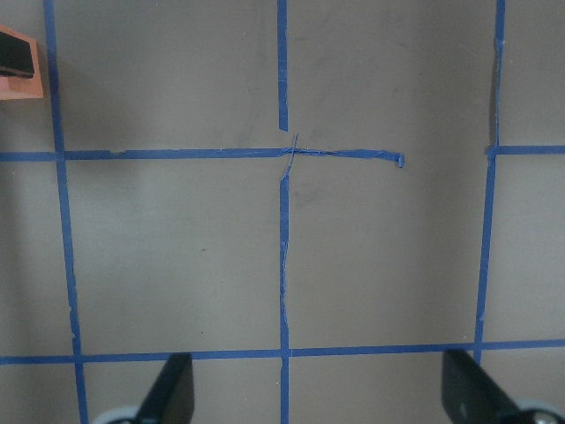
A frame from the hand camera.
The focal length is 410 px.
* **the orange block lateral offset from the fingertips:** left by 27 centimetres
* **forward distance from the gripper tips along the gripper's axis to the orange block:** 23 centimetres
